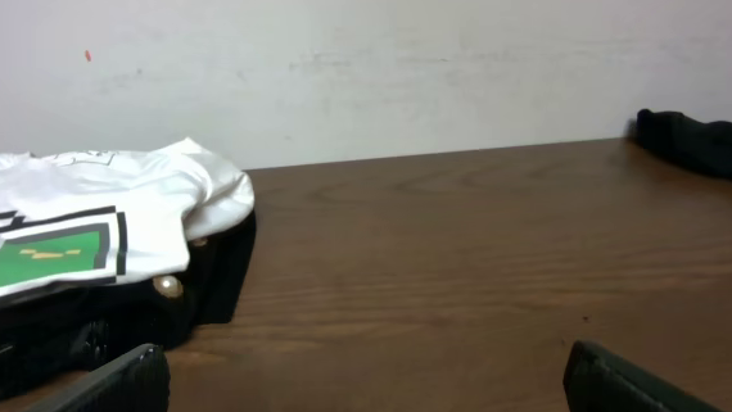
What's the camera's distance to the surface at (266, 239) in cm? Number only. 45.0
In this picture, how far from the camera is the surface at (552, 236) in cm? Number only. 45.5
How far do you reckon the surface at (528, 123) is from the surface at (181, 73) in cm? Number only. 51.5
